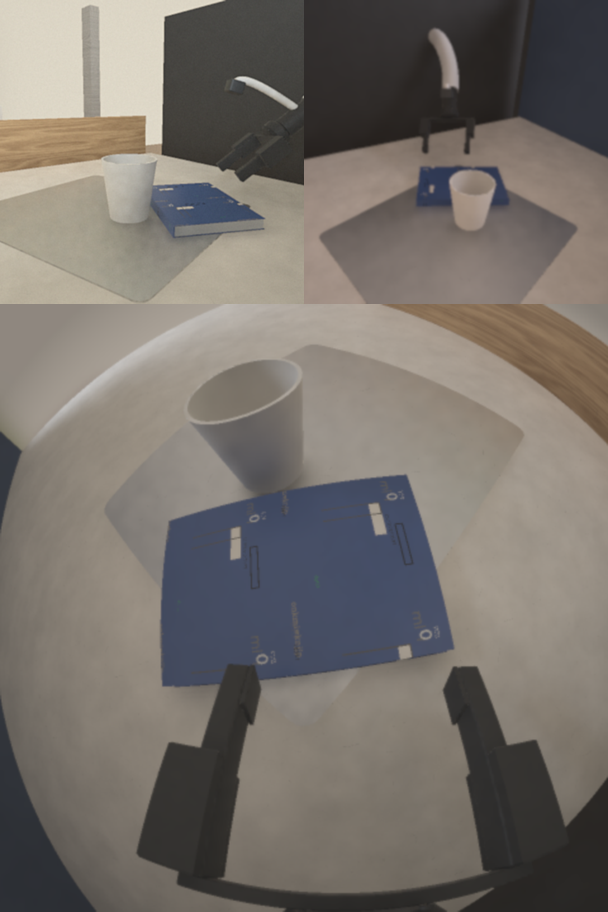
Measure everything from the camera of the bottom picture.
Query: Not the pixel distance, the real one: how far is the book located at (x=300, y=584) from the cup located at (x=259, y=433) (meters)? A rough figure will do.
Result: 0.11 m
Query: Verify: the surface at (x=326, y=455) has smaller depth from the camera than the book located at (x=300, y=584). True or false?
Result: false
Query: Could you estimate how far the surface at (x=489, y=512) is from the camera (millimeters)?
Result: 211 mm
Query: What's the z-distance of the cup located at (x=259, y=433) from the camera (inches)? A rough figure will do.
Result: 7 in
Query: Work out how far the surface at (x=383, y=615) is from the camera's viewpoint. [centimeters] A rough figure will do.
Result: 19 cm
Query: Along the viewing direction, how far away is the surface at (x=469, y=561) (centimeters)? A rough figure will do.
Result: 20 cm
